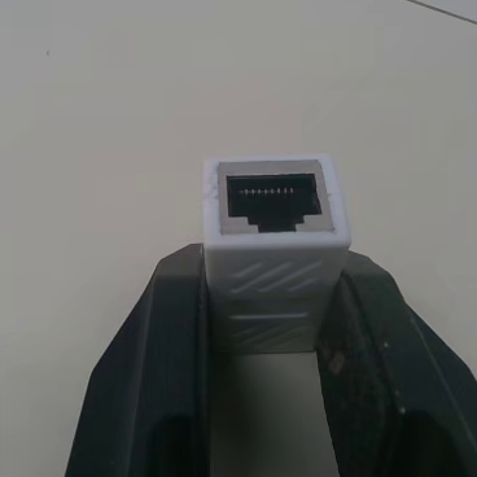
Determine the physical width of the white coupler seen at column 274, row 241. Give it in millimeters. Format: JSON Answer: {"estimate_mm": 20}
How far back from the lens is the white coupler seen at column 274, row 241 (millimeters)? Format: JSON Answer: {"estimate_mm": 72}
